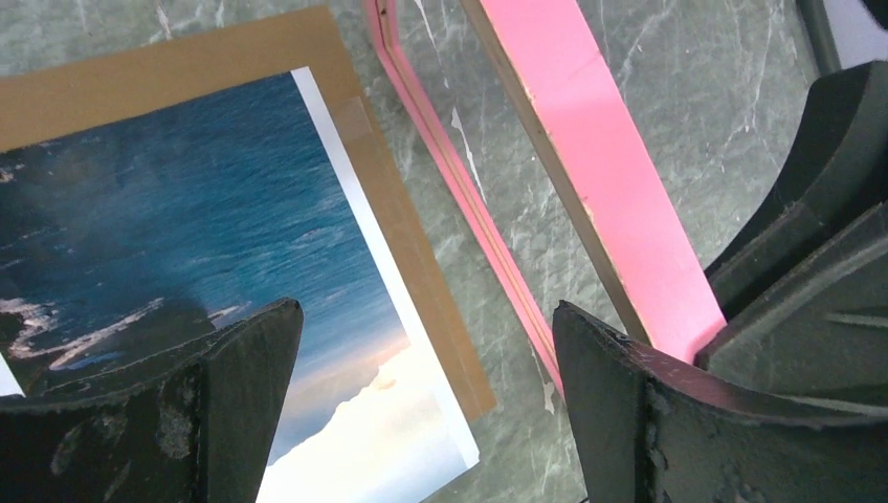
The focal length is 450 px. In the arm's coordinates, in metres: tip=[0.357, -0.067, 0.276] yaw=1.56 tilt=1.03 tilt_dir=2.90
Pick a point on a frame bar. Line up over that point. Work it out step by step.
Frame bar: at (597, 178)
Going straight down, the gripper lands at: (332, 300)
Error right in the picture ≈ 0.023 m
Error up in the picture ≈ 0.031 m
Picture right, in the arm's axes = (cos(yaw), sin(yaw)) = (cos(1.56), sin(1.56)) = (0.011, 1.000)
Picture up, in the arm's axes = (-sin(yaw), cos(yaw)) = (-1.000, 0.011)
Move = error right × picture right + error up × picture up = 0.023 × (0.011, 1.000) + 0.031 × (-1.000, 0.011) = (-0.031, 0.023) m
Goal = tip + move = (0.357, -0.067) + (-0.031, 0.023) = (0.326, -0.044) m
Length of the move = √((-0.031)² + 0.023²) = 0.039 m
Lined up before moving (within 0.02 m)? 0.039 ≥ 0.02, so no
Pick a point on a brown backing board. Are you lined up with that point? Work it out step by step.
Brown backing board: at (409, 241)
Going straight down, the gripper lands at: (332, 300)
Error right in the picture ≈ 0.068 m
Error up in the picture ≈ 0.055 m
Picture right, in the arm's axes = (cos(yaw), sin(yaw)) = (cos(1.56), sin(1.56)) = (0.011, 1.000)
Picture up, in the arm's axes = (-sin(yaw), cos(yaw)) = (-1.000, 0.011)
Move = error right × picture right + error up × picture up = 0.068 × (0.011, 1.000) + 0.055 × (-1.000, 0.011) = (-0.054, 0.069) m
Goal = tip + move = (0.357, -0.067) + (-0.054, 0.069) = (0.303, 0.002) m
Length of the move = √((-0.054)² + 0.069²) = 0.088 m
Lined up (within 0.02 m)? 0.088 ≥ 0.02, so no
